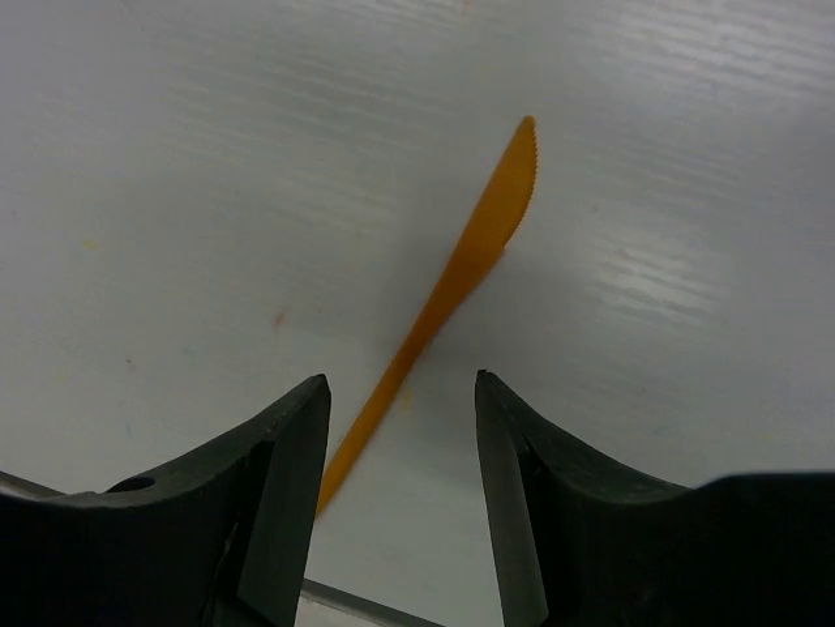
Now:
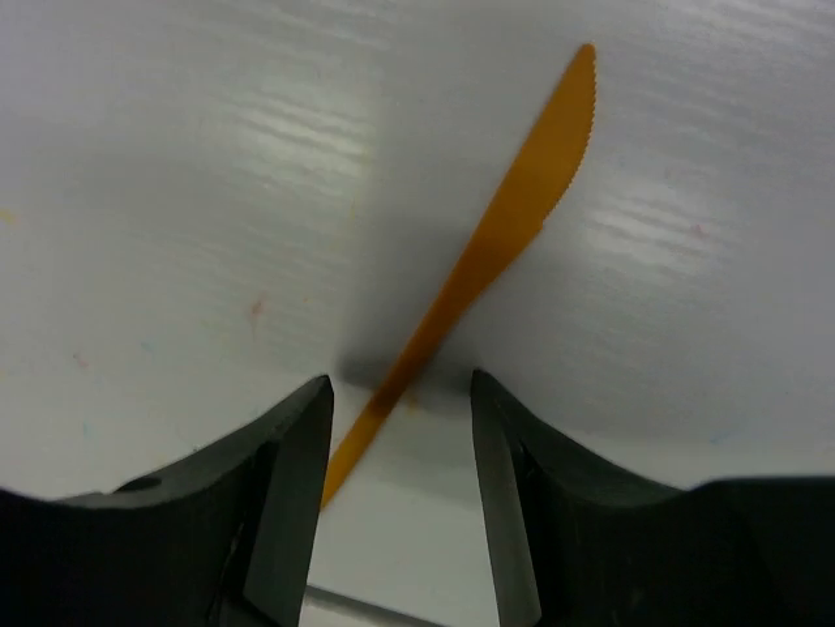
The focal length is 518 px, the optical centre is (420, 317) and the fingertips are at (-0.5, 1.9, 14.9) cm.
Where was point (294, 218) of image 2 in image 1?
[313, 242]
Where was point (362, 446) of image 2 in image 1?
[362, 441]
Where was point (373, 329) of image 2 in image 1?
[376, 334]
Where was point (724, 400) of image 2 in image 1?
[663, 396]
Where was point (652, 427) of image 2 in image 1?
[608, 421]
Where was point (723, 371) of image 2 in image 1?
[659, 370]
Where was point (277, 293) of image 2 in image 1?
[296, 305]
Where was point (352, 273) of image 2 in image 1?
[359, 287]
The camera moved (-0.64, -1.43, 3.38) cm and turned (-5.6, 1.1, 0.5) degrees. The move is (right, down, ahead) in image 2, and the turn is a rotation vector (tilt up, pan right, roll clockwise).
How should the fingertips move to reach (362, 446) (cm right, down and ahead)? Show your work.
In image 1: (362, 441)
Lens distortion: small
With the camera's turn undone = (362, 441) rotated by (5.6, -1.1, -0.5) degrees = (354, 389)
Shift in y = 389 - 446 = -57 px
Pixels from centre = 389 - 317 = 72 px
Depth = (focal length * move down - pixels from centre * move ahead) / shift = (518 * (-1.43) - 72 * 3.38) / (-57) = (-740.74 - 243.36) / (-57) = -984.1 / (-57) = 17.3 cm
Right of the camera = (x - centre x) * depth / focal length = (362 - 420) * 17.3 / 518 = -1.9 cm
Down from the camera = (y - centre y) * depth / focal length = (446 - 317) * 17.3 / 518 = 4.3 cm
From the fingertips = (right, down, depth) - fingertips = (-1.9, 4.3, 17.3) - (-0.5, 1.9, 14.9) = (-1.4, 2.4, 2.4) cm
Between the fingers? no
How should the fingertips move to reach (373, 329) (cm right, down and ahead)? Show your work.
In image 1: (376, 334)
Lens distortion: small
With the camera's turn undone = (376, 334) rotated by (5.6, -1.1, -0.5) degrees = (366, 284)
Shift in y = 284 - 329 = -45 px
Pixels from centre = 284 - 317 = -33 px
Depth = (focal length * move down - pixels from centre * move ahead) / shift = (518 * (-1.43) - (-33) * 3.38) / (-45) = (-740.74 - (-111.54)) / (-45) = -629.2 / (-45) = 14.0 cm
Right of the camera = (x - centre x) * depth / focal length = (373 - 420) * 14.0 / 518 = -1.3 cm
Down from the camera = (y - centre y) * depth / focal length = (329 - 317) * 14.0 / 518 = 0.3 cm
From the fingertips = (right, down, depth) - fingertips = (-1.3, 0.3, 14.0) - (-0.5, 1.9, 14.9) = (-0.8, -1.6, -0.9) cm
Between the fingers? maybe
